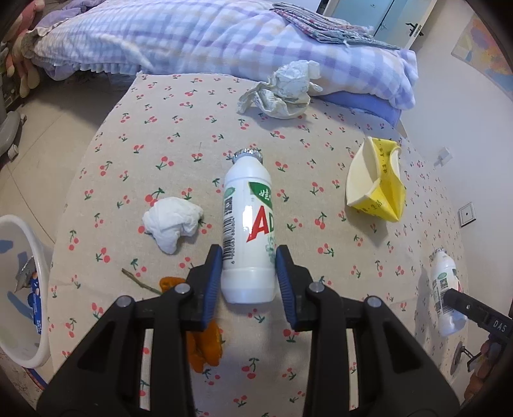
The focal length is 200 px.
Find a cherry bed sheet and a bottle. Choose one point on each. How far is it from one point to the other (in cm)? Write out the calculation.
Cherry bed sheet: at (180, 135), depth ≈ 18.7 cm
Bottle: at (248, 231), depth ≈ 11.4 cm
Gap across the image ≈ 11.1 cm
Depth gap = 18.7 − 11.4 = 7.3 cm
Straight-line distance = √(gap across the image² + depth gap²) = √(11.1² + 7.3²) = 13.3 cm
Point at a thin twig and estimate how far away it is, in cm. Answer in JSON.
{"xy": [138, 282], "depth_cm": 11.7}
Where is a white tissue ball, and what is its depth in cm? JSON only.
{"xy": [173, 226], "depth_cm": 12.5}
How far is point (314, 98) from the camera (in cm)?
28.5
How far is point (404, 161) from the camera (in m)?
0.286
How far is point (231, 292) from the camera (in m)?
0.100
